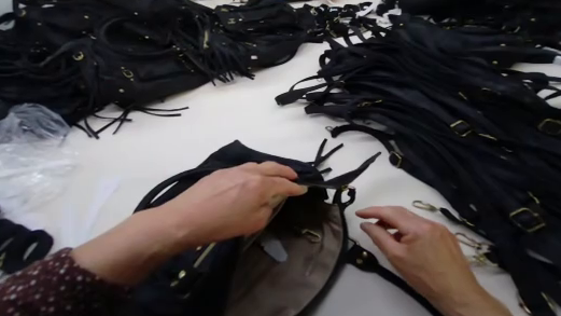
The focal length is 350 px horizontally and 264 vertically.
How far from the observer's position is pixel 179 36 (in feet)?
2.718

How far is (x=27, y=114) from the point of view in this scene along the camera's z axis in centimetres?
67.1

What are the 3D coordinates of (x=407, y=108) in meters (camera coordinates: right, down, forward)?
(0.215, -0.109, 0.568)

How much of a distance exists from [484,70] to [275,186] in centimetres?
46.6

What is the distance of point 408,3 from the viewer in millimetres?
982

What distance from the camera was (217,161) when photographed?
536mm

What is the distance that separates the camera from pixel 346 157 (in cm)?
60.3

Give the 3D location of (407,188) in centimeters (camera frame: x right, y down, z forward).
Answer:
(18.8, 5.4, 53.3)

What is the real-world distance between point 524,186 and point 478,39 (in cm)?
48.0

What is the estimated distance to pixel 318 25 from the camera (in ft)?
3.210

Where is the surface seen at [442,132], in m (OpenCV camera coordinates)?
(0.251, -0.054, 0.531)

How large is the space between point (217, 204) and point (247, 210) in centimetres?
2.8

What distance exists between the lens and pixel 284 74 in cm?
87.2

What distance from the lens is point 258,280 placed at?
0.463 meters

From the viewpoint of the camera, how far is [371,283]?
0.449m
